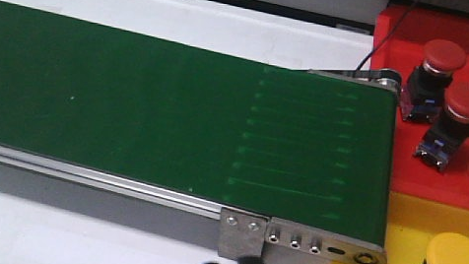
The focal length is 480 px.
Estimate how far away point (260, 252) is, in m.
0.360
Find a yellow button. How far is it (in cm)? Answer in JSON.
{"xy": [456, 260], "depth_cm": 30.4}
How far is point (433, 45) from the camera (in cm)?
42.9
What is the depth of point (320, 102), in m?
0.391
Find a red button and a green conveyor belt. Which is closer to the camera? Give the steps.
Red button: at (444, 55), depth ≈ 42.2 cm
Green conveyor belt: at (270, 141), depth ≈ 36.5 cm
Comparison: 36.5 < 42.2
Closer to the camera: green conveyor belt
